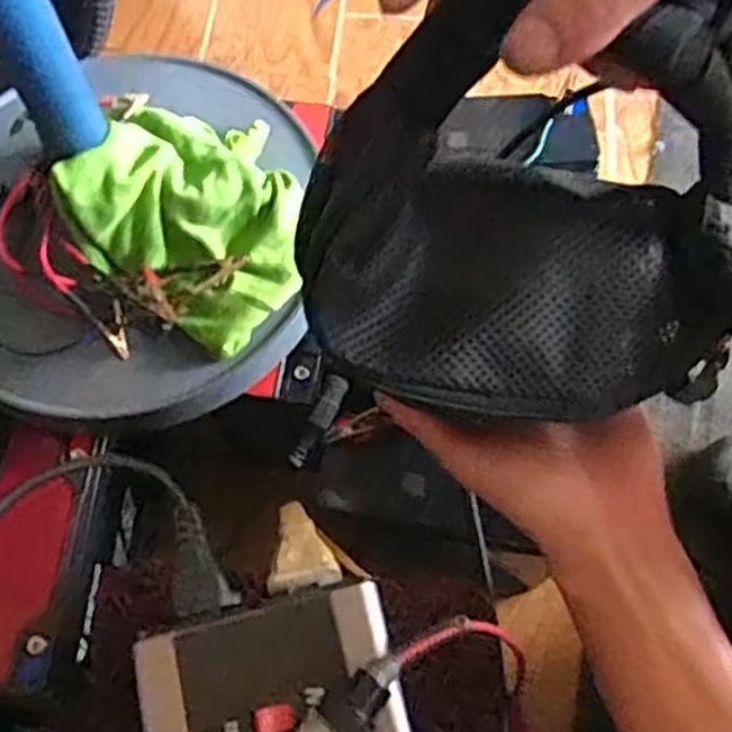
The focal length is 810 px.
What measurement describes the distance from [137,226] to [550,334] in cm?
29.0

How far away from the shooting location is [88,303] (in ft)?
1.615

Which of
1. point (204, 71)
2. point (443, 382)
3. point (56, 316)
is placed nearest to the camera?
point (443, 382)

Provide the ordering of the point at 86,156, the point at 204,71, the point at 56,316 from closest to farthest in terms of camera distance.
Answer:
the point at 86,156
the point at 56,316
the point at 204,71

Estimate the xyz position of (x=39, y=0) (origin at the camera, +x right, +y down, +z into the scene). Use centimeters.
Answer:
(-16.0, -18.0, 39.8)

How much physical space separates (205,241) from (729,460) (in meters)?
0.446

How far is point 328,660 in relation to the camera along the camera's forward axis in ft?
1.078

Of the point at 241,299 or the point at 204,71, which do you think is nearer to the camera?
the point at 241,299

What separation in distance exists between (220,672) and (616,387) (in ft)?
0.649

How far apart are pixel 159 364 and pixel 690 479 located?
421 mm

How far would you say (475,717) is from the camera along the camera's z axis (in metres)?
0.382

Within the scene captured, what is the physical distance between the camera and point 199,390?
0.522 m

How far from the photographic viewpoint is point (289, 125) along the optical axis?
1.975 ft

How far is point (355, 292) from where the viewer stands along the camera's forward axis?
1.046ft

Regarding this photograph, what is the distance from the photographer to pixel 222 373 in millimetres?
525

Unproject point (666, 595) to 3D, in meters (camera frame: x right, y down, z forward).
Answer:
(0.132, 0.101, 0.359)

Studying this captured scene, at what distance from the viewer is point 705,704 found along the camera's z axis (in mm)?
336

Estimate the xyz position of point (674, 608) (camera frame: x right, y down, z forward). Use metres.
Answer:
(0.135, 0.106, 0.357)

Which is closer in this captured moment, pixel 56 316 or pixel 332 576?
pixel 332 576

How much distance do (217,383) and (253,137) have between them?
0.587 ft

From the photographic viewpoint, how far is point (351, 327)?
31.8 cm

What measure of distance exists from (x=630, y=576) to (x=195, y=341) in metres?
0.301

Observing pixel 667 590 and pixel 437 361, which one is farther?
pixel 667 590
